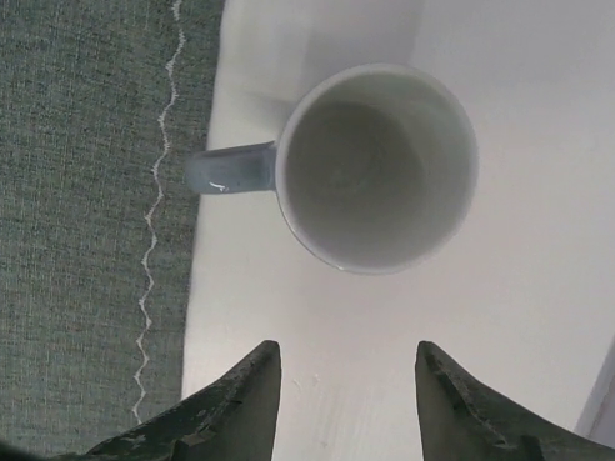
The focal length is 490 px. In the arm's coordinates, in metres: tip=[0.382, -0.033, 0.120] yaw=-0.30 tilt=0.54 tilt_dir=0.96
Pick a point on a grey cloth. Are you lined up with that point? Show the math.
Grey cloth: pixel (61, 88)
Spot straight below the gripper: (306, 246)
Gap right in the picture: about -0.103 m
Gap up in the picture: about 0.076 m
Picture right, in the arm's axes = (cos(yaw), sin(yaw)) = (cos(-0.30), sin(-0.30)) = (0.955, -0.296)
Picture up, in the arm's axes = (-sin(yaw), cos(yaw)) = (0.296, 0.955)
Move = gap right * picture right + gap up * picture up = -0.103 * (0.955, -0.296) + 0.076 * (0.296, 0.955) = (-0.076, 0.103) m
New position = tip + move = (0.382, -0.033) + (-0.076, 0.103) = (0.306, 0.070) m
Length of the move = sqrt((-0.076)^2 + 0.103^2) = 0.128 m
Lined up (within 0.02 m)? 0.128 >= 0.02, so no
